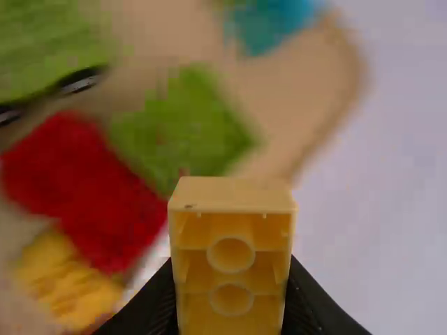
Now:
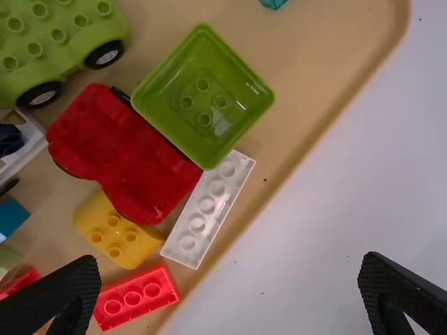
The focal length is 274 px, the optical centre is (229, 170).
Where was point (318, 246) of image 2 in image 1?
hidden
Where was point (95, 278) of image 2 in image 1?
on the gripper
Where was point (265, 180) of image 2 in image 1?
hidden
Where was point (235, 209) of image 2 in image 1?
hidden
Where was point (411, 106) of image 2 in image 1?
[402, 165]
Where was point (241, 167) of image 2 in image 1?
hidden
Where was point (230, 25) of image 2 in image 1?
[252, 64]
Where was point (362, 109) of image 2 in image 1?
[361, 162]
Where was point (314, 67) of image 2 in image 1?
[324, 117]
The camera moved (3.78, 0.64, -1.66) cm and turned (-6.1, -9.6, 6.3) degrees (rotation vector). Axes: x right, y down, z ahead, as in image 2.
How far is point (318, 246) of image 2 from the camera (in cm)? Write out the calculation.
In image 1: hidden, so can't triangulate
Estimated depth: about 24.1 cm
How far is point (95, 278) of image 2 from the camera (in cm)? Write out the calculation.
In image 1: it moves with the camera, so can't triangulate
Estimated depth: about 9.2 cm
